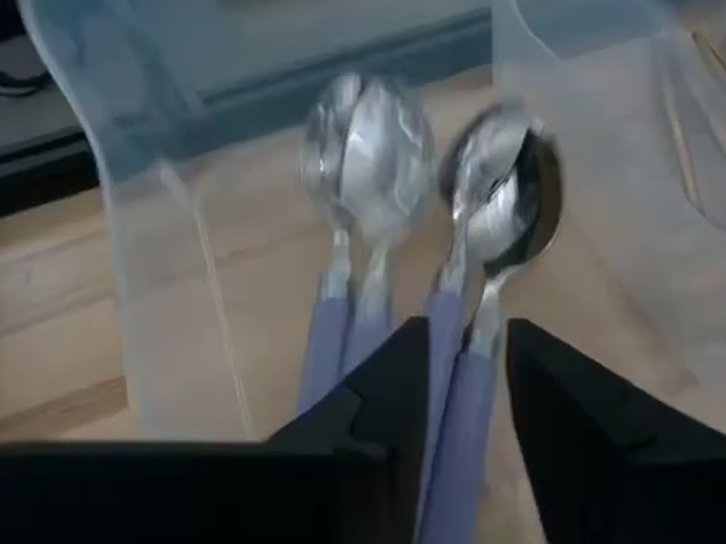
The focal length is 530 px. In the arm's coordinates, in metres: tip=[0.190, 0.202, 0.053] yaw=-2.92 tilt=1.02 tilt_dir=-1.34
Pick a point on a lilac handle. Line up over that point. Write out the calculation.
Lilac handle: pixel (450, 509)
Where the gripper would land: (467, 421)
Gap right in the image ≈ -0.005 m
Gap up in the image ≈ -0.020 m
Image right, in the arm's axes = (cos(yaw), sin(yaw)) = (cos(-2.92), sin(-2.92)) = (-0.976, -0.220)
Image up, in the arm's axes = (-sin(yaw), cos(yaw)) = (0.220, -0.976)
Move = gap right × image right + gap up × image up = -0.005 × (-0.976, -0.220) + (-0.020) × (0.220, -0.976) = (0.000, 0.021) m
New position = tip + move = (0.190, 0.202) + (0.000, 0.021) = (0.190, 0.223) m
Length of the move = √(0.000² + 0.021²) = 0.021 m
Lined up before moving (within 0.02 m)? 0.021 ≥ 0.02, so no
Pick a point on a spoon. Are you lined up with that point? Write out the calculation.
Spoon: pixel (512, 226)
Where the gripper would land: (467, 421)
Gap right in the image ≈ 0.016 m
Gap up in the image ≈ 0.054 m
Image right, in the arm's axes = (cos(yaw), sin(yaw)) = (cos(-2.92), sin(-2.92)) = (-0.976, -0.220)
Image up, in the arm's axes = (-sin(yaw), cos(yaw)) = (0.220, -0.976)
Move = gap right × image right + gap up × image up = 0.016 × (-0.976, -0.220) + 0.054 × (0.220, -0.976) = (-0.004, -0.056) m
New position = tip + move = (0.190, 0.202) + (-0.004, -0.056) = (0.186, 0.146) m
Length of the move = √((-0.004)² + (-0.056)²) = 0.056 m
Lined up (within 0.02 m)? 0.056 ≥ 0.02, so no
